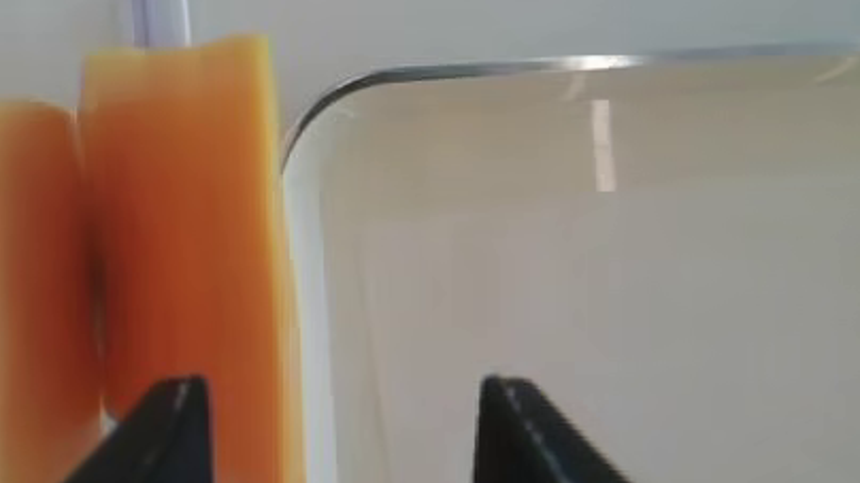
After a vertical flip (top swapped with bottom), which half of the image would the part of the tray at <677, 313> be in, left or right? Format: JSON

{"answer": "right"}

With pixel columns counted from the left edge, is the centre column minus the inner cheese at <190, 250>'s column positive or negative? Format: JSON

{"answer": "positive"}

